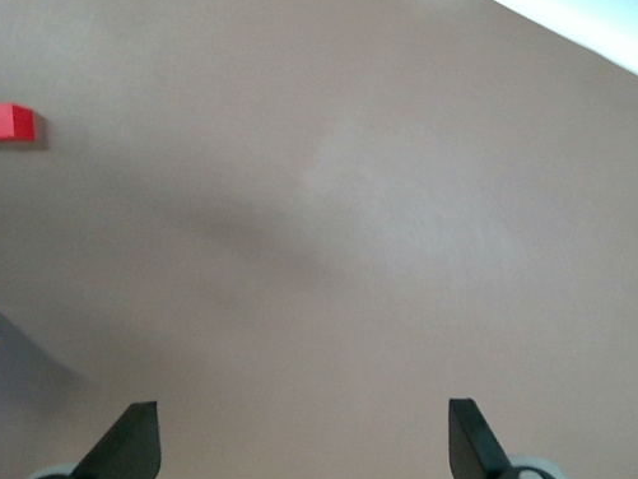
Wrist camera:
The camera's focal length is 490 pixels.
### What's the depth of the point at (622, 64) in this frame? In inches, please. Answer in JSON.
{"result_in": 20.3}

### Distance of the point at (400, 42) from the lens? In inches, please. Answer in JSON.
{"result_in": 20.8}

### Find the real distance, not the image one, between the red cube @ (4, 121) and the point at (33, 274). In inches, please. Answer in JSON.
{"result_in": 6.7}

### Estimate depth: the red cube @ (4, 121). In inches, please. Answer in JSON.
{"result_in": 20.6}

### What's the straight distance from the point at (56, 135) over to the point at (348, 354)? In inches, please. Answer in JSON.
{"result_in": 16.2}

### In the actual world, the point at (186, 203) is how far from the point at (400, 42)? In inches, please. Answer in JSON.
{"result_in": 11.6}

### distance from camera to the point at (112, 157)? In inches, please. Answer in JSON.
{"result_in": 21.9}

